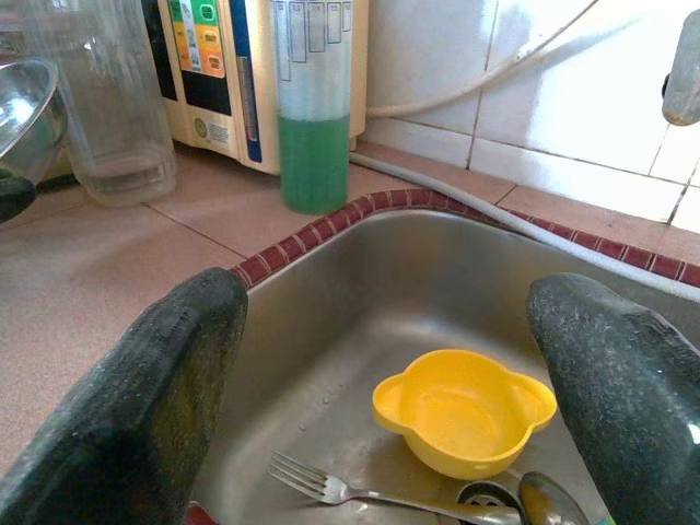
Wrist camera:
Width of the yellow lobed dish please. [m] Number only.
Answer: 0.107
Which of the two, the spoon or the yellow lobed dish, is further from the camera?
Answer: yellow lobed dish
